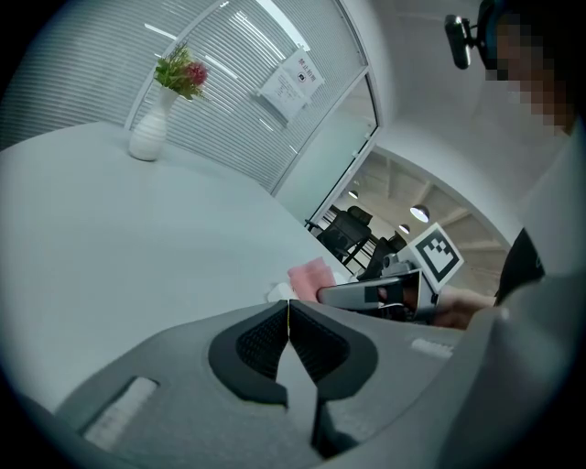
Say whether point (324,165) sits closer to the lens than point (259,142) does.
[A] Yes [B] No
B

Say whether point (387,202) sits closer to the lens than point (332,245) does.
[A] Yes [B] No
B

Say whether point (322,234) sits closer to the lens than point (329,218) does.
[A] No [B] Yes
B

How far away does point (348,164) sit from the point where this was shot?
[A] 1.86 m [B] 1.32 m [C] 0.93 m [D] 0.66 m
A

